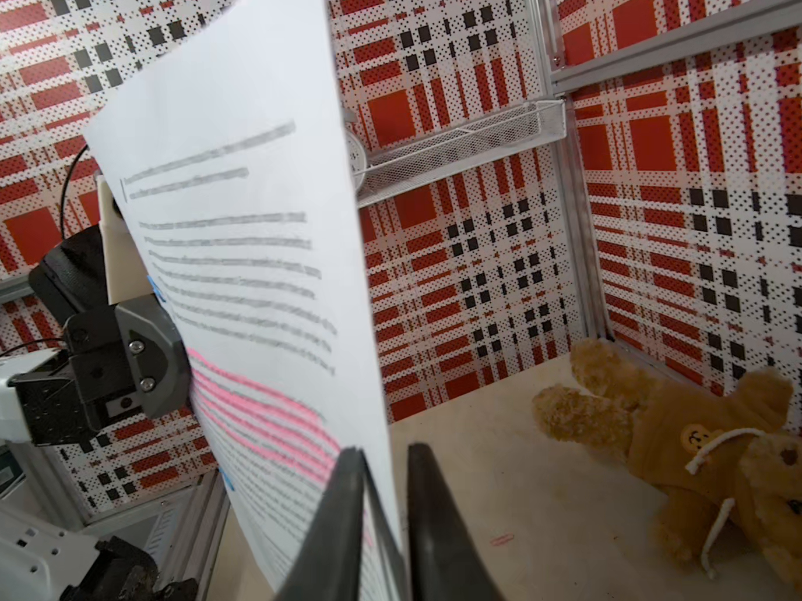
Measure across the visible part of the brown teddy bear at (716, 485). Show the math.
Physical size ≈ 17.9 cm
Opposite edges: (660, 543), (786, 414)
Apparent size = √((786 - 660)² + (543 - 414)²) = 180 px
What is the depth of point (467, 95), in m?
0.678
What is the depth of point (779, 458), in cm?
34.6
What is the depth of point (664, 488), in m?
0.430
